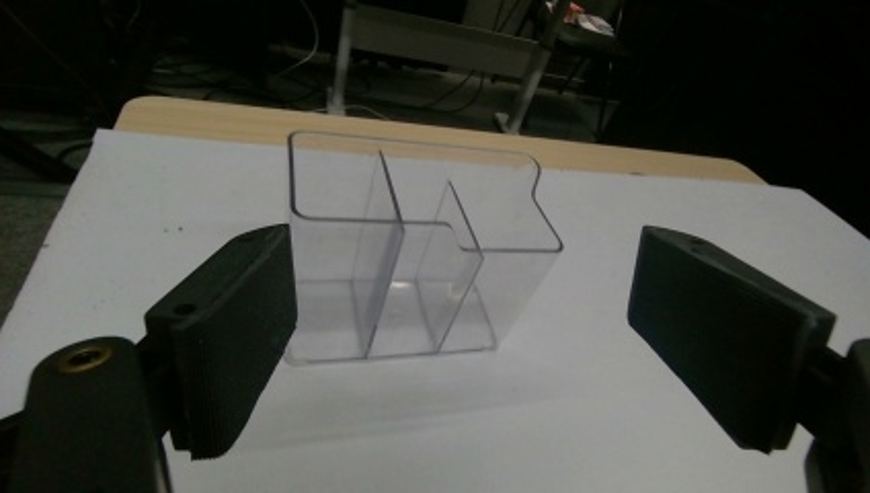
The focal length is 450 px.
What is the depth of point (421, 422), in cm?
22.6
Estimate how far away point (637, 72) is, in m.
1.365
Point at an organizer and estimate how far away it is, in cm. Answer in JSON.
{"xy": [427, 243], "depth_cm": 19.0}
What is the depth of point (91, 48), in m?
1.178
